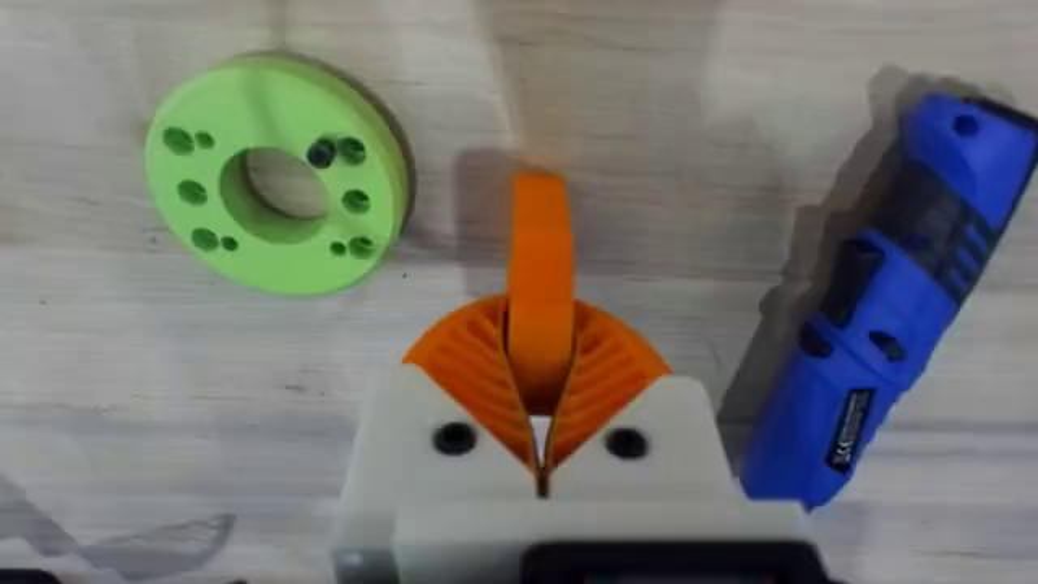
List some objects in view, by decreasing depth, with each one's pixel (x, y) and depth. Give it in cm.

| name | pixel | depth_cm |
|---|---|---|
| blue power tool | [896, 287] | 21.5 |
| green plastic ring | [198, 140] | 19.9 |

